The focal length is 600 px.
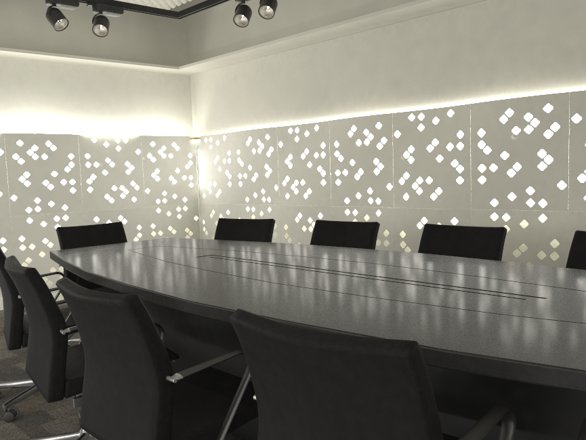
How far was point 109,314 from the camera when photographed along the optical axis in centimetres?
144

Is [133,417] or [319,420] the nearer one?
[319,420]

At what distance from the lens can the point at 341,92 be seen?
4576 millimetres

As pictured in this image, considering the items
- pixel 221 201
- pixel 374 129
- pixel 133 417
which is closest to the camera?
pixel 133 417

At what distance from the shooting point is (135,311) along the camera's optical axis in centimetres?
139

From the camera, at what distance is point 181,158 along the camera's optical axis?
19.0 feet

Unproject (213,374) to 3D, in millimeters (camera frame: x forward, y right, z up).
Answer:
(1917, -255, -496)

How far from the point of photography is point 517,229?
3.59m

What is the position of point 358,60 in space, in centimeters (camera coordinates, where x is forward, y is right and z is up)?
(443, 48, 117)

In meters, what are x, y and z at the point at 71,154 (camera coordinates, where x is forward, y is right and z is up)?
(5.18, -1.91, 0.57)

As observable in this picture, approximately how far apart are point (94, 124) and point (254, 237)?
2.47 m

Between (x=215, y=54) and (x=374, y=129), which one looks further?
(x=215, y=54)

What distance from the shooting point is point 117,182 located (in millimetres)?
5328

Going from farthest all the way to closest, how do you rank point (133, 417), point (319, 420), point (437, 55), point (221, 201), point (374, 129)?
point (221, 201), point (374, 129), point (437, 55), point (133, 417), point (319, 420)

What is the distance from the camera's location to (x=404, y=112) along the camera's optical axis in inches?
161

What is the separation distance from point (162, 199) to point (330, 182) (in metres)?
1.85

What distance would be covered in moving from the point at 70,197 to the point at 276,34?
2204mm

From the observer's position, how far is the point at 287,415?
117 centimetres

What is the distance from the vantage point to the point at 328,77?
4662 mm

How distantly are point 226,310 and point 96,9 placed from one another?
2.62 metres

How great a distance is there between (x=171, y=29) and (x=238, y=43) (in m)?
0.85

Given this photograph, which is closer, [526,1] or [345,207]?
[526,1]

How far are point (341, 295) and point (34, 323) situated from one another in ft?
3.47
